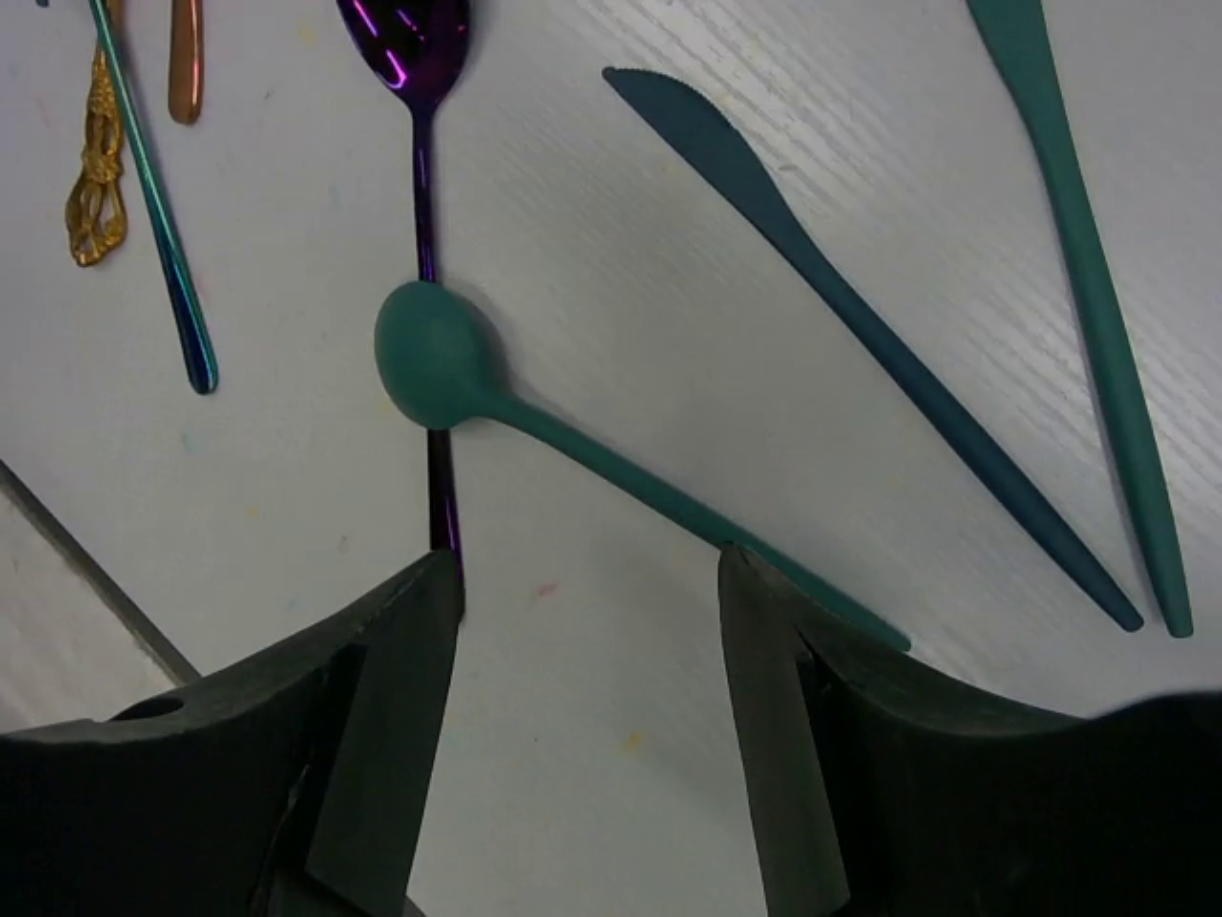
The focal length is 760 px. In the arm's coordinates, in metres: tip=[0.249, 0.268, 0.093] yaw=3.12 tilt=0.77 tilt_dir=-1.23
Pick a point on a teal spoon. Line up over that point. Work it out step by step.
Teal spoon: pixel (440, 362)
Where the gripper would land: (672, 496)
Gap right in the image ≈ -0.062 m
Gap up in the image ≈ 0.037 m
Image right, in the arm's axes = (cos(yaw), sin(yaw)) = (cos(3.12), sin(3.12)) = (-1.000, 0.022)
Image up, in the arm's axes = (-sin(yaw), cos(yaw)) = (-0.022, -1.000)
Move = gap right · image right + gap up · image up = -0.062 · (-1.000, 0.022) + 0.037 · (-0.022, -1.000) = (0.061, -0.038) m
Goal = tip + move = (0.249, 0.268) + (0.061, -0.038) = (0.310, 0.230) m
Distance to move = √(0.061² + (-0.038)²) = 0.072 m
Already lined up (within 0.02 m)? 0.072 ≥ 0.02, so no
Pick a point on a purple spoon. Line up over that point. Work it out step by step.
Purple spoon: pixel (413, 42)
Where the gripper would land: (672, 496)
Gap right in the image ≈ -0.066 m
Gap up in the image ≈ 0.121 m
Image right, in the arm's axes = (cos(yaw), sin(yaw)) = (cos(3.12), sin(3.12)) = (-1.000, 0.022)
Image up, in the arm's axes = (-sin(yaw), cos(yaw)) = (-0.022, -1.000)
Move = gap right · image right + gap up · image up = -0.066 · (-1.000, 0.022) + 0.121 · (-0.022, -1.000) = (0.063, -0.122) m
Goal = tip + move = (0.249, 0.268) + (0.063, -0.122) = (0.312, 0.146) m
Distance to move = √(0.063² + (-0.122)²) = 0.137 m
Already lined up (within 0.02 m)? 0.137 ≥ 0.02, so no
